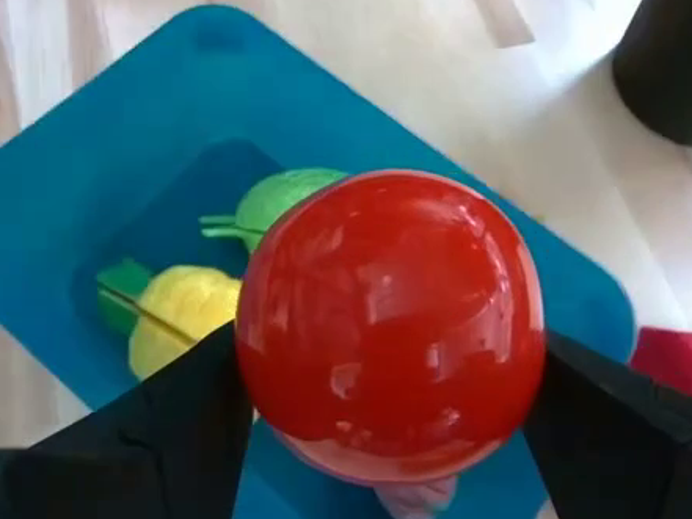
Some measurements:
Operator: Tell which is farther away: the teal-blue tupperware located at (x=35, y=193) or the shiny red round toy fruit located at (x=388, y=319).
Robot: the teal-blue tupperware
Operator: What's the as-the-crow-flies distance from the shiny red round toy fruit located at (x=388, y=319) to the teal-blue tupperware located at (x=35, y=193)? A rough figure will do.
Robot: approx. 14 centimetres
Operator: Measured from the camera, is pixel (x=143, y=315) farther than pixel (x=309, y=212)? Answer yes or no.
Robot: yes
